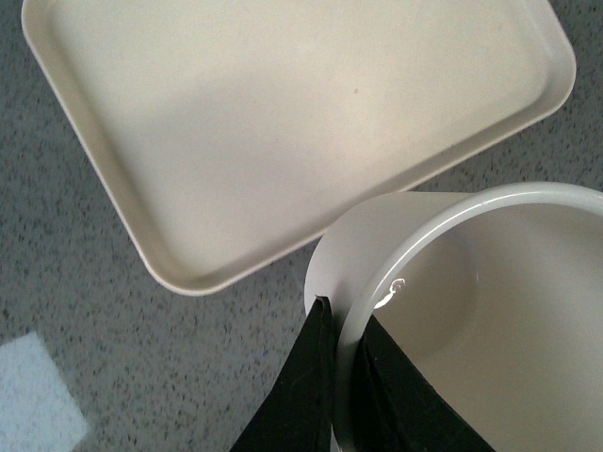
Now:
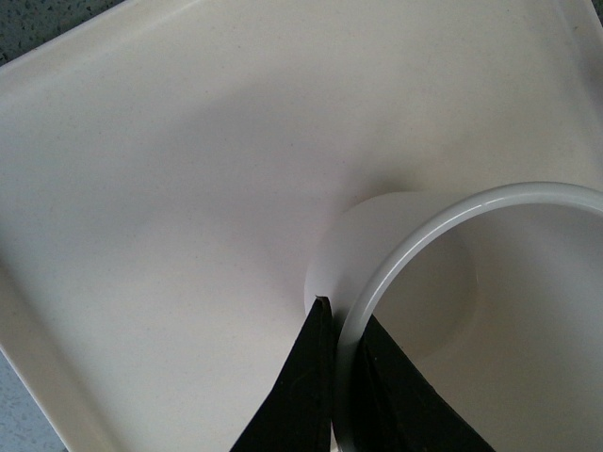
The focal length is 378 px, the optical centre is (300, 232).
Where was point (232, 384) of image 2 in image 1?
[244, 195]
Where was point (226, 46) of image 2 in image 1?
out of view
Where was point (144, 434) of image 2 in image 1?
[177, 229]
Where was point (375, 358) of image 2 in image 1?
on the gripper
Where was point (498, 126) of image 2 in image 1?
[440, 19]
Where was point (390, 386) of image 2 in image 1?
on the gripper
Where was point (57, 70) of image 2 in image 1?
out of view
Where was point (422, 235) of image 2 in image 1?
moved
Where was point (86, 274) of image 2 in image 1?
[142, 110]
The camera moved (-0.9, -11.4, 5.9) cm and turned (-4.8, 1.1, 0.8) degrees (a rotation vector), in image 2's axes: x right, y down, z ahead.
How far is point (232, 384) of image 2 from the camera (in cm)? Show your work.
Match in image 1: (244, 195)
Lens distortion: small
With the camera's turn undone = (244, 195) rotated by (4.8, -1.1, -0.8) degrees = (235, 163)
Disparity in y = 163 - 384 = -221 px
Pixels from centre = 163 - 232 = -69 px
Depth = (focal length * move down - pixels from centre * move ahead) / disparity = (378 * (-11.4) - (-69) * 5.9) / (-221) = (-4309.2 - (-407.1)) / (-221) = -3902.1 / (-221) = 17.7 cm
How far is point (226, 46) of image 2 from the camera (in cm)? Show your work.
Match in image 1: out of view, so can't triangulate
Estimated depth ≈ 17.0 cm
